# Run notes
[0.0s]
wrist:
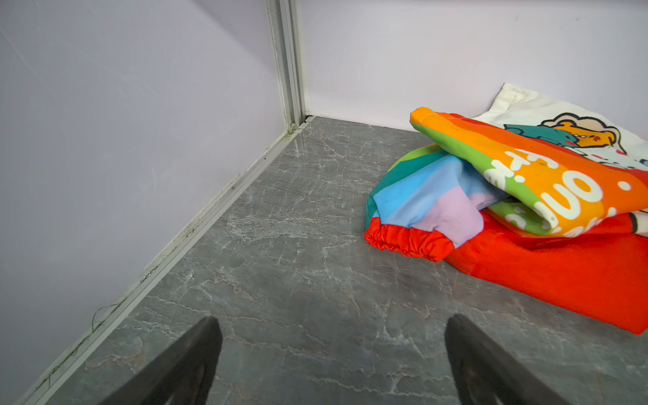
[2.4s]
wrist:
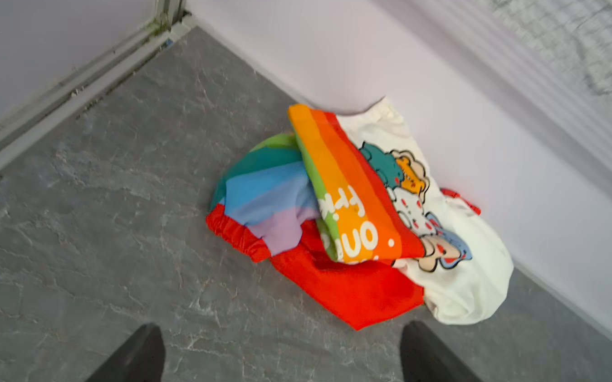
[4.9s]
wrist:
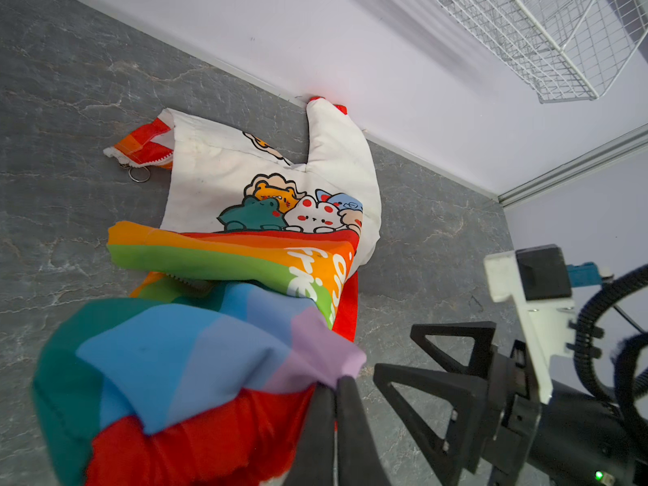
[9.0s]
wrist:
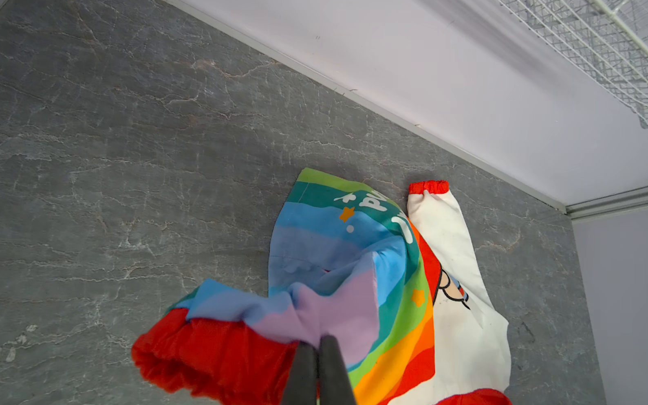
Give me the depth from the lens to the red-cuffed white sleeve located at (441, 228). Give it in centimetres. Around 47.8 cm
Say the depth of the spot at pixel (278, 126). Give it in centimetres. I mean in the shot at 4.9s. Around 44.8 cm
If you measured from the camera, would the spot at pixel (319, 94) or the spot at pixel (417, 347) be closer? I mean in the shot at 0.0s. The spot at pixel (417, 347)
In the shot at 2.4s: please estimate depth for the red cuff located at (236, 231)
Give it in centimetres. Around 30.9 cm
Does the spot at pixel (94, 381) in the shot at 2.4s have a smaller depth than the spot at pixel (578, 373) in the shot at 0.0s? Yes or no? Yes
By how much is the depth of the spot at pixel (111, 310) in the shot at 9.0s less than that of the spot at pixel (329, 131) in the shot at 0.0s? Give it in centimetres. 14.3 cm
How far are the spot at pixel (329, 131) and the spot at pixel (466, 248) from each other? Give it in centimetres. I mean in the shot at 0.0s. Around 28.9 cm
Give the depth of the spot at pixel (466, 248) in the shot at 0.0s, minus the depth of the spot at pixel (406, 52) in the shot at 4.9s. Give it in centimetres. -25.8 cm
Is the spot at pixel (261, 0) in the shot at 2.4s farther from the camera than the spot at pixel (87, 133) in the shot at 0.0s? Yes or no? Yes
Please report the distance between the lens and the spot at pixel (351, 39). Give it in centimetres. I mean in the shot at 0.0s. Around 37.8 cm
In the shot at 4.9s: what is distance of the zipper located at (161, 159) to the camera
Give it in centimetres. Around 31.5 cm
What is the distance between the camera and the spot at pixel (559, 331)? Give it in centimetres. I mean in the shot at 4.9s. Around 16.8 cm
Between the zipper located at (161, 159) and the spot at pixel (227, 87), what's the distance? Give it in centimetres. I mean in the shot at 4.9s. Around 17.5 cm
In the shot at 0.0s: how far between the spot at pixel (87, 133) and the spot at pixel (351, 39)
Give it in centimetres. Around 36.4 cm
